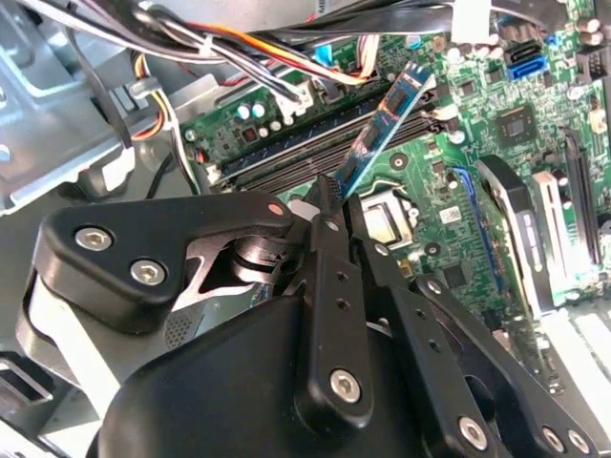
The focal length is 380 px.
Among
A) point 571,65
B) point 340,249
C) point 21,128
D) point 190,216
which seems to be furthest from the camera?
point 571,65

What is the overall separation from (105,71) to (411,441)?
21.7cm

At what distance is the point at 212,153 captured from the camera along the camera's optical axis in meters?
0.261

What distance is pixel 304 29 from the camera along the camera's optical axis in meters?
0.168

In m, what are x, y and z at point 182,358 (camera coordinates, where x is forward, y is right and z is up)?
(0.064, -0.021, -0.023)

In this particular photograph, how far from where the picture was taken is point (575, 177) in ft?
0.755

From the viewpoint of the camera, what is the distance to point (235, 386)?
6.4 centimetres

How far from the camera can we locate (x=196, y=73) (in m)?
0.247

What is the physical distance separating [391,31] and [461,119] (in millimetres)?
104

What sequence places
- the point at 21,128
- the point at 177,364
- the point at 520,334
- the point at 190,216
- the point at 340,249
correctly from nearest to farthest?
the point at 177,364
the point at 190,216
the point at 340,249
the point at 21,128
the point at 520,334

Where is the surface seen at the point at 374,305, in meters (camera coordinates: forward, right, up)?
(0.106, 0.020, -0.022)

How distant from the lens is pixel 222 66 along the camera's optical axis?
9.59 inches

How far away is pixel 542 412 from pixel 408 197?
0.189 metres

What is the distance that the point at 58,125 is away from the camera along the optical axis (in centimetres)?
16.5

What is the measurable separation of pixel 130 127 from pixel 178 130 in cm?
3.9

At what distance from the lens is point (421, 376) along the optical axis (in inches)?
3.00

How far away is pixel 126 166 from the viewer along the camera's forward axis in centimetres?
19.8

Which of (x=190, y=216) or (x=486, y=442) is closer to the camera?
(x=486, y=442)

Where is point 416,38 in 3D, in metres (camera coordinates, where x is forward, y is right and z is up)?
(0.204, 0.061, 0.102)

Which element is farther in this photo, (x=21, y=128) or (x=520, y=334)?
(x=520, y=334)

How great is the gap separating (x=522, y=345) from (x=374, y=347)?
0.238m

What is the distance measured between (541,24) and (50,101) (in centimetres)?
21.2

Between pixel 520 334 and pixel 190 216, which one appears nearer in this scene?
pixel 190 216
